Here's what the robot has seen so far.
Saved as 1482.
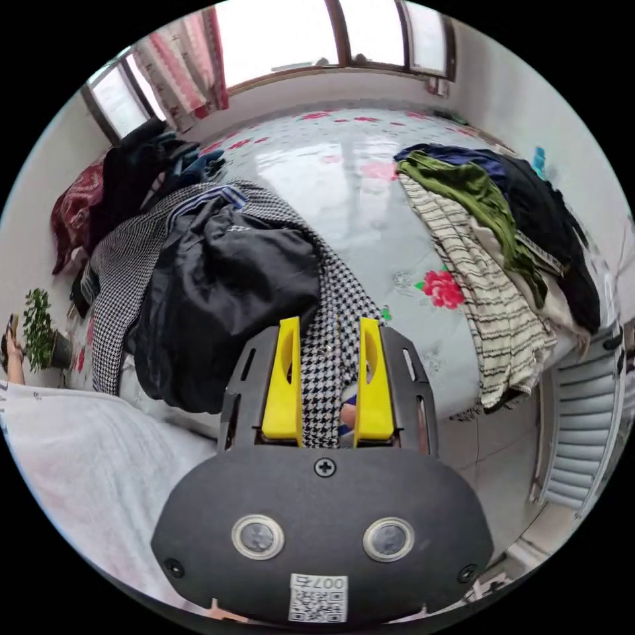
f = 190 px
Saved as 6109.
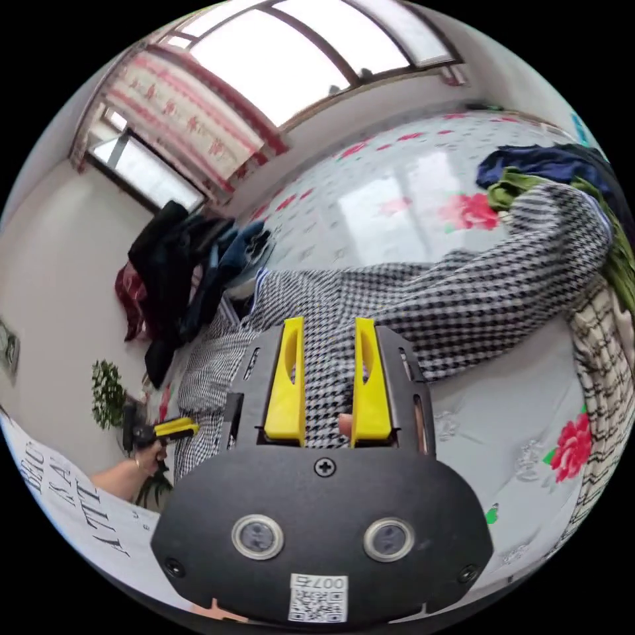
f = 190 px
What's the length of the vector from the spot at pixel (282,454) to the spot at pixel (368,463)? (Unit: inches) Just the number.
1.0
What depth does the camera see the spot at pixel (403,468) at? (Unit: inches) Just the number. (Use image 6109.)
1.6
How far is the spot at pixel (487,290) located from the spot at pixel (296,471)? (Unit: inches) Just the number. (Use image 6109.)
11.0
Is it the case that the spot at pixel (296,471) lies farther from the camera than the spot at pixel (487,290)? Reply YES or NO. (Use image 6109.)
NO.
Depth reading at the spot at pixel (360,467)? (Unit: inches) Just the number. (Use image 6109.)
1.7
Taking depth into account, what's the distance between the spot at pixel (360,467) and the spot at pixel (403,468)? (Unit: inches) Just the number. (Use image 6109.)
0.5
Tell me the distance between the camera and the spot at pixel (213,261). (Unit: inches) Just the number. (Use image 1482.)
10.3
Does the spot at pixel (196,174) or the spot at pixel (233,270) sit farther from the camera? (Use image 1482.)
spot at pixel (196,174)
